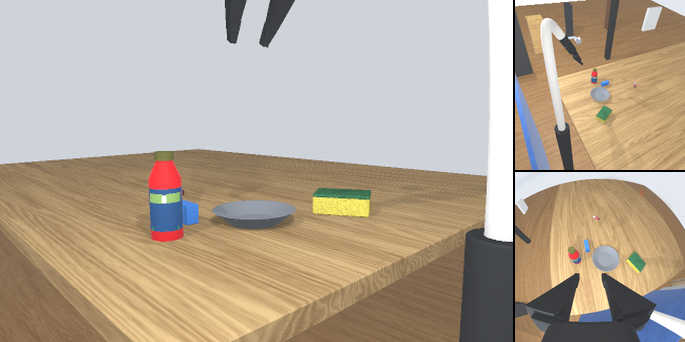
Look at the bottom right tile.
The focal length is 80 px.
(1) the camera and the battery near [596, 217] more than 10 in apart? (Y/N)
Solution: Y
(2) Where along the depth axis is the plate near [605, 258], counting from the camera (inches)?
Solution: 17.8 in
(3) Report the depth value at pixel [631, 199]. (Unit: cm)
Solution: 74.0 cm
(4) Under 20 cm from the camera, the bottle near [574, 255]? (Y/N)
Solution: N
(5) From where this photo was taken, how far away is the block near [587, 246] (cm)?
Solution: 43.3 cm
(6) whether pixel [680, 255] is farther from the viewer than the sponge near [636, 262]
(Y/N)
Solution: Y
